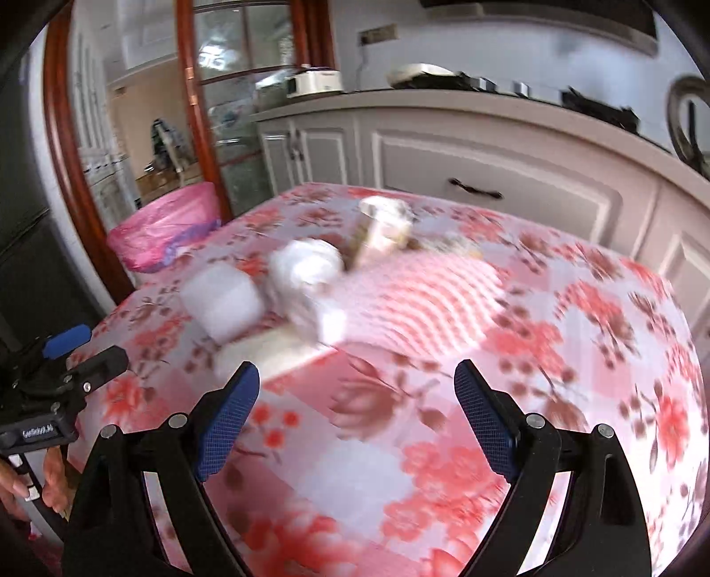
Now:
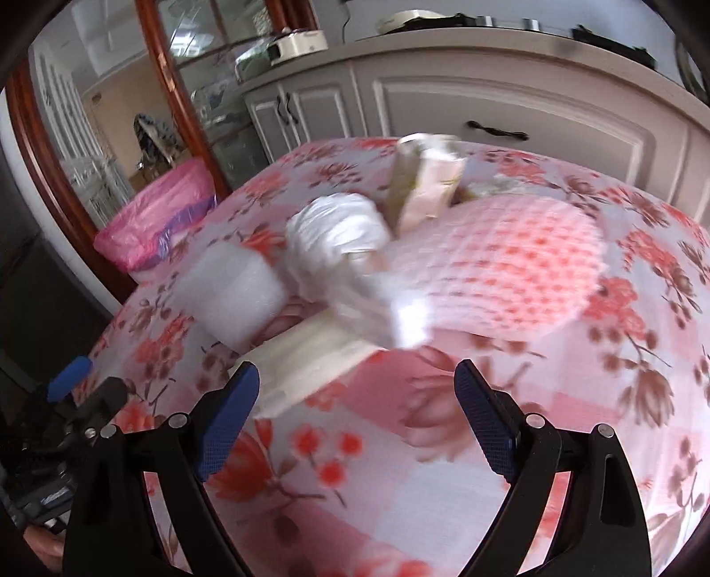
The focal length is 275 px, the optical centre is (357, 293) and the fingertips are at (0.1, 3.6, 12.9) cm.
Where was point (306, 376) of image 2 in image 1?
[266, 367]
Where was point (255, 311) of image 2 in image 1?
[239, 318]
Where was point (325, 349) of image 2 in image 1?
[282, 348]
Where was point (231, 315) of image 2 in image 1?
[220, 319]
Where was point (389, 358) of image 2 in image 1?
[329, 362]
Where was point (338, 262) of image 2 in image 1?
[297, 287]
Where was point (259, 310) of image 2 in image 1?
[242, 317]
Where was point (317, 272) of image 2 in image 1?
[284, 293]
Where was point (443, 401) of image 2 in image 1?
[363, 397]
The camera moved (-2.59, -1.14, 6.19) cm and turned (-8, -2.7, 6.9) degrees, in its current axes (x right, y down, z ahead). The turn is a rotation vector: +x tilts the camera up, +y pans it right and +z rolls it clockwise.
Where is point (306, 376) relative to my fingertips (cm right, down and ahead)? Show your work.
Match in image 1: (266, 367)
Lens distortion: small
With the camera's turn undone = (266, 367) rotated by (8, 2.7, -6.9) degrees = (289, 336)
Shift in y = 336 − 376 = -40 px
Pixels from centre = 336 − 293 = 43 px
Depth = (focal length × move down − pixels from centre × move ahead) / shift = (275 × (-1.14) − 43 × 6.19) / (-40) = (-313.5 − 266.17) / (-40) = -579.67 / (-40) = 14.5 cm
Right of the camera ≈ -2.8 cm
Down from the camera ≈ 4.6 cm
Offset = (right, down, depth) − fingertips = (-2.8, 4.6, 14.5) − (0.1, 3.6, 12.9) = (-2.9, 1.0, 1.6) cm
Is that point where the fingertips would close? maybe
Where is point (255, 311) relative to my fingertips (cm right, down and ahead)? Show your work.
Match in image 1: (239, 318)
Lens distortion: too large to triangulate
Depth by eye ≈ 17.8 cm
Right of the camera ≈ -6.9 cm
Down from the camera ≈ 1.2 cm
Offset = (right, down, depth) − fingertips = (-6.9, 1.2, 17.8) − (0.1, 3.6, 12.9) = (-7.0, -2.4, 4.9) cm
Is that point where the fingertips would close? no
